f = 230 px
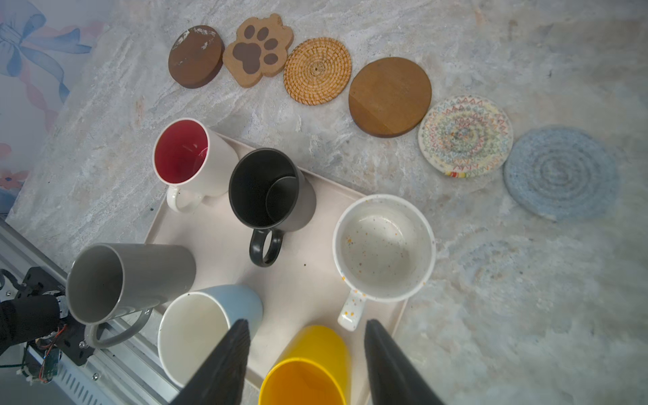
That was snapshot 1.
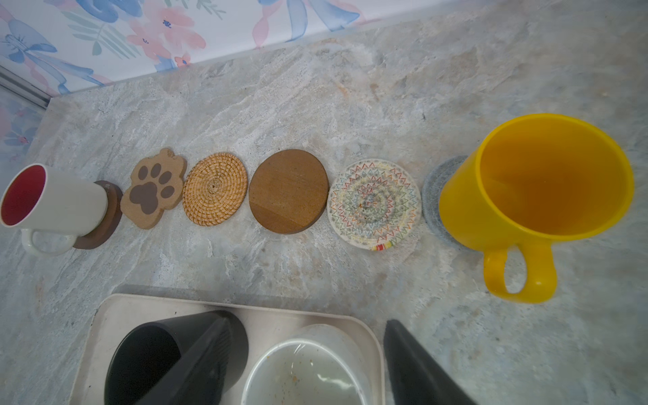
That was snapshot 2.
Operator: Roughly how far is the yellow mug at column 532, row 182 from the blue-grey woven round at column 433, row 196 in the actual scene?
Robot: approx. 8.0 cm
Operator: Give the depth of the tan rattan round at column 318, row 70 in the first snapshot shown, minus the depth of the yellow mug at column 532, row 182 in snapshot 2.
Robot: 14.7 cm
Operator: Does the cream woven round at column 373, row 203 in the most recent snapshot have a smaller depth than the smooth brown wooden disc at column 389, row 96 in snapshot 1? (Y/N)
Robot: Y
